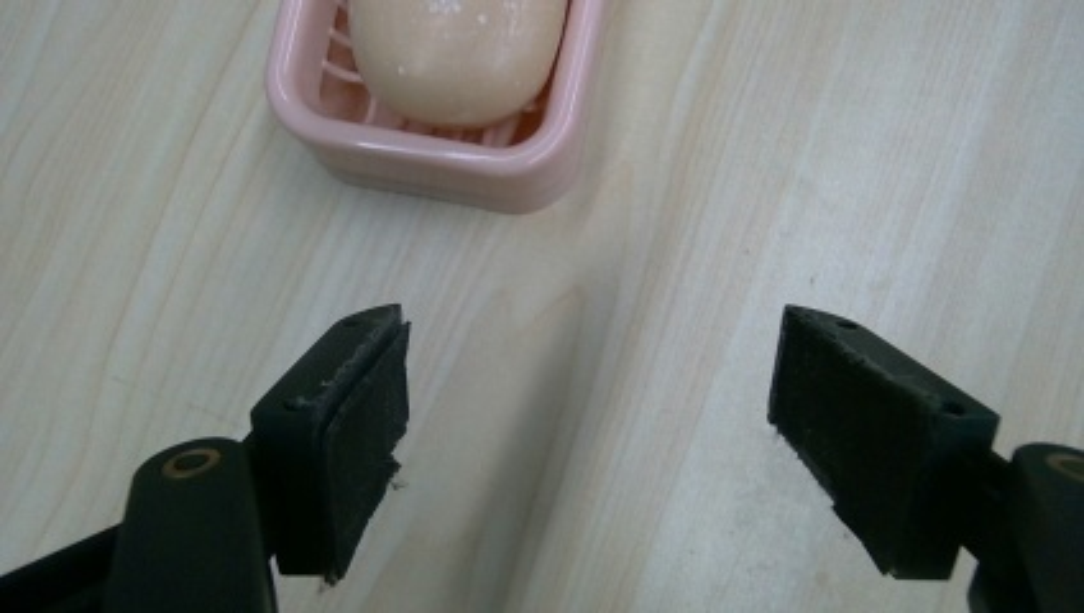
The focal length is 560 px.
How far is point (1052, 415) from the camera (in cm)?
16.2
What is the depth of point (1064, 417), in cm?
16.2
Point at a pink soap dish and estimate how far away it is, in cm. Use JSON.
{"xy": [502, 169], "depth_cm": 14.1}
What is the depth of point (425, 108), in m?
0.140
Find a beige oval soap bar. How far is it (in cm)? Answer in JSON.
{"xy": [453, 57], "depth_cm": 13.4}
